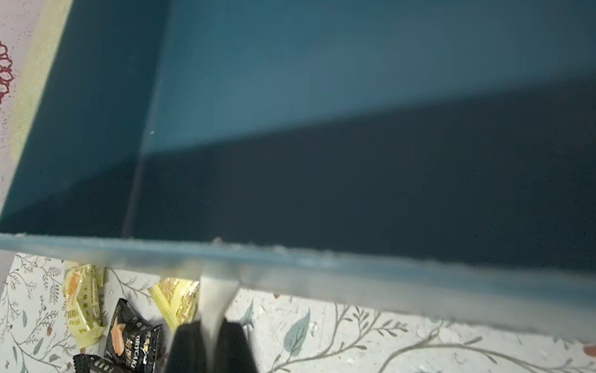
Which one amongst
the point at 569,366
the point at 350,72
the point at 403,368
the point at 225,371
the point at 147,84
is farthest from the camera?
the point at 403,368

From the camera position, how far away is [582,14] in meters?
0.10

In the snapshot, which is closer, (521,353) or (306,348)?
(521,353)

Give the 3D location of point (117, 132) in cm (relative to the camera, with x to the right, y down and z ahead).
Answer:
(-8.2, -2.2, 15.4)

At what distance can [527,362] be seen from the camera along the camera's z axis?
23.2cm

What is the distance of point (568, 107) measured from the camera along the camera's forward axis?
0.10m

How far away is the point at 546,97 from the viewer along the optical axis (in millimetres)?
100

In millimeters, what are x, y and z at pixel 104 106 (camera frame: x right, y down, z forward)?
(-86, -33, 149)

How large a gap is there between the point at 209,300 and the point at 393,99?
7.3cm

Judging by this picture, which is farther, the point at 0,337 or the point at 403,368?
the point at 0,337

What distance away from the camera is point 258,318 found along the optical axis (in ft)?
1.00

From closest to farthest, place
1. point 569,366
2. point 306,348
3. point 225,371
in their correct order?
point 225,371 → point 569,366 → point 306,348

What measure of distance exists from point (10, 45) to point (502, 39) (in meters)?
0.78

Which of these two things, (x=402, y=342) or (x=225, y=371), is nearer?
(x=225, y=371)

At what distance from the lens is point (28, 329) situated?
45.4cm

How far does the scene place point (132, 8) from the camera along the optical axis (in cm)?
16.0

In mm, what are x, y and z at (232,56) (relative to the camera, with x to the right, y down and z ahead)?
(-28, -52, 152)

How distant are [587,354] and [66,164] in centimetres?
25.3

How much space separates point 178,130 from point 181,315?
0.21 meters

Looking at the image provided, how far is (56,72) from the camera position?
0.13 m

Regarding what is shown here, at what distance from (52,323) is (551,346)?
481mm

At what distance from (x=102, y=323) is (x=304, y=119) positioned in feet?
1.23

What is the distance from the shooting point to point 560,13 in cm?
10.3
